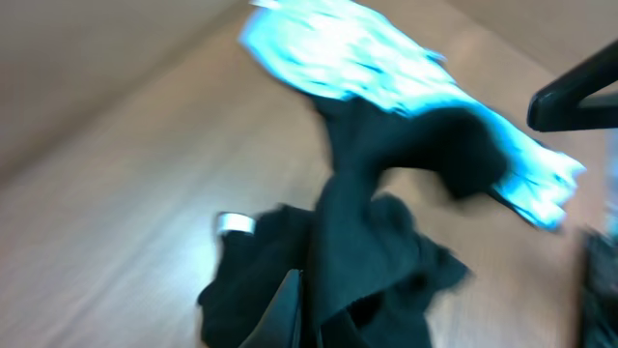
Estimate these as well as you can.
Q: Which one's nearer, the point at x=65, y=256 or the point at x=593, y=220? Tell me briefly.
A: The point at x=65, y=256, by the look of it.
Q: Find the distance between the point at x=344, y=119 and the camera. Tell me briefly.
A: Around 51.5 cm.
Q: please estimate depth for the point at x=445, y=242
Tell me briefly.
A: Around 47.9 cm.
Q: Please report the distance between the lens and the point at x=490, y=40. Tell me briefly.
A: Roughly 75.1 cm from the viewpoint.
Q: I want to know how far the point at x=504, y=253 is from the camera. Tell me briefly.
A: 50.0 cm from the camera.
Q: Roughly how far is the point at x=445, y=242 from the point at x=191, y=278 in the actual scene? Tell me briefly.
A: About 36.4 cm apart.
Q: Find the depth of the point at x=191, y=278. Tell me briefly.
A: Roughly 36.2 cm.
Q: Straight-line distance, the point at x=65, y=256 to the point at x=593, y=220? Answer in a sentence.
A: That's roughly 84.0 cm.
